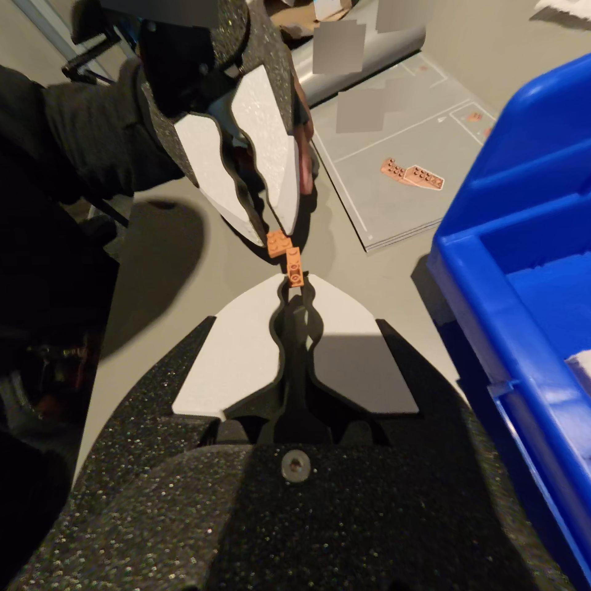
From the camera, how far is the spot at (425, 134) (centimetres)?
Around 19.7 cm.
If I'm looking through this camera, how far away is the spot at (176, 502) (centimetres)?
It's 4.4 cm away.
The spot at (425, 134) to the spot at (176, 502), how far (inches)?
About 10.1 in, straight-line.
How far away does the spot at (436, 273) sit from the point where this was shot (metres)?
Maybe 0.122 m.
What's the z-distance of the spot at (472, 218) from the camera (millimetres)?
About 100 mm from the camera.
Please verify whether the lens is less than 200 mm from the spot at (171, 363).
Yes.
